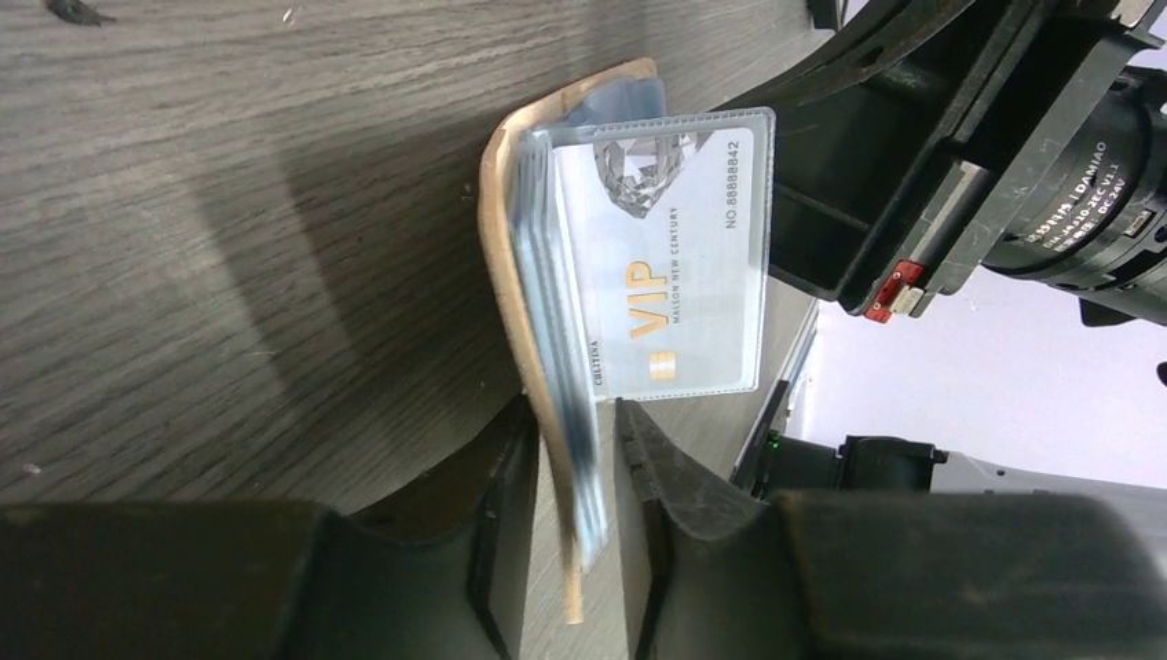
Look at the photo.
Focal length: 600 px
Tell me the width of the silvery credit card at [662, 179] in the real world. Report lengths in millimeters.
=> 46
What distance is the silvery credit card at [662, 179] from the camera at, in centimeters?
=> 13.5
